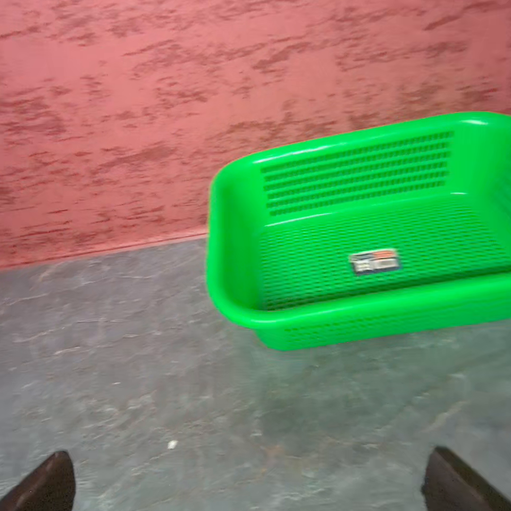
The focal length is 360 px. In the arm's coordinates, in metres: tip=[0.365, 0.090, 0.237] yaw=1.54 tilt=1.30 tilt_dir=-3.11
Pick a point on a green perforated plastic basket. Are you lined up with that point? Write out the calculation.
Green perforated plastic basket: at (404, 302)
Spot straight below the gripper: below the picture
Error right in the picture ≈ 0.105 m
Error up in the picture ≈ 0.153 m
Picture right, in the arm's axes = (cos(yaw), sin(yaw)) = (cos(1.54), sin(1.54)) = (0.031, 1.000)
Picture up, in the arm's axes = (-sin(yaw), cos(yaw)) = (-1.000, 0.031)
Move = error right · picture right + error up · picture up = 0.105 · (0.031, 1.000) + 0.153 · (-1.000, 0.031) = (-0.150, 0.110) m
Goal = tip + move = (0.365, 0.090) + (-0.150, 0.110) = (0.215, 0.200) m
Length of the move = √((-0.150)² + 0.110²) = 0.186 m
Lined up (within 0.02 m)? 0.186 ≥ 0.02, so no
